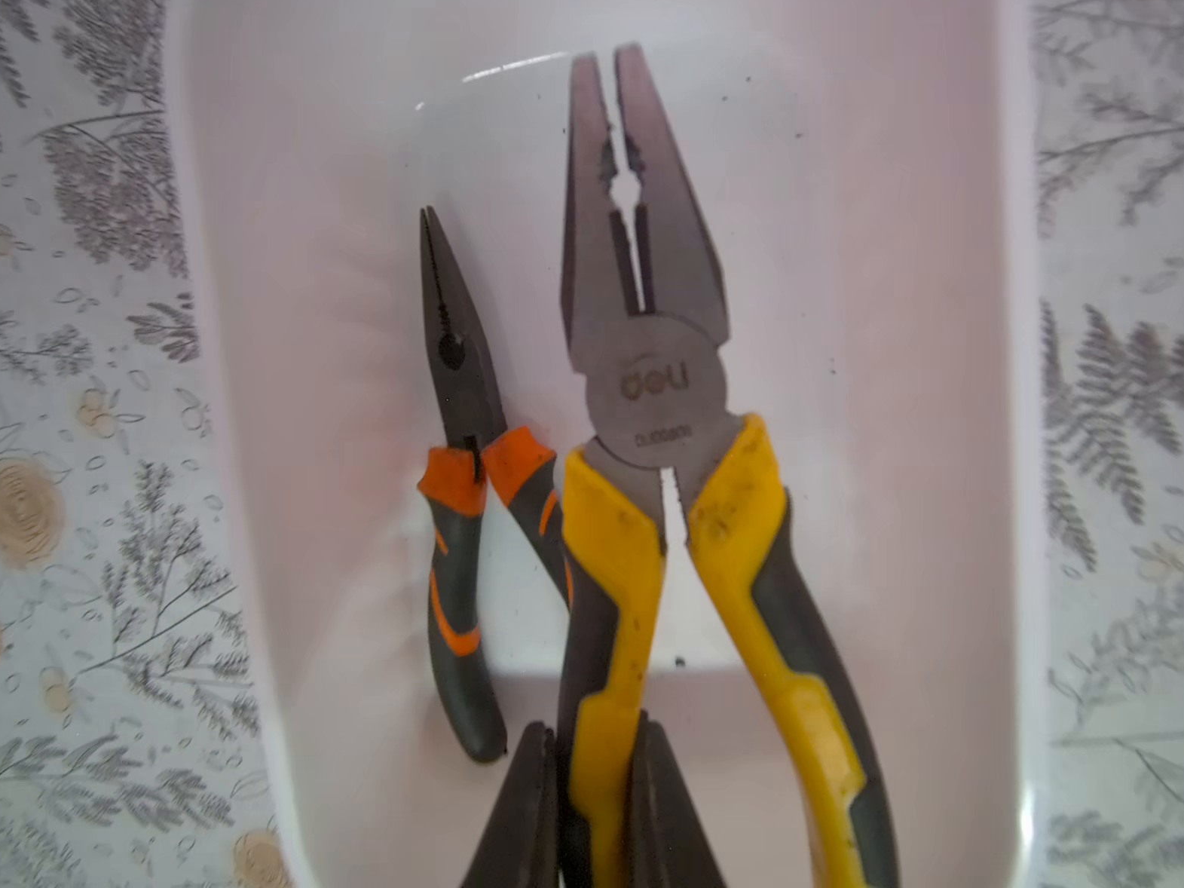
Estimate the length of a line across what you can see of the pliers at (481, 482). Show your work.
Real size: about 4.1 cm
Edge pixels: (417, 487), (552, 478)
Size in pixels = sqrt((552 - 417)^2 + (487 - 478)^2) = 135 px
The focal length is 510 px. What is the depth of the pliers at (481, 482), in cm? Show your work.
Depth = focal length * real size / size in pixels = 510 * 4.1 / 135 = 15.5 cm
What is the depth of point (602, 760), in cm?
7.0
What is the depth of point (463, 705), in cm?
15.4
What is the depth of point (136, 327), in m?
0.175
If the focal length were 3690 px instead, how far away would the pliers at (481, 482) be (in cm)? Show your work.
Depth = focal length * real size / size in pixels = 3690 * 4.1 / 135 = 112.1 cm
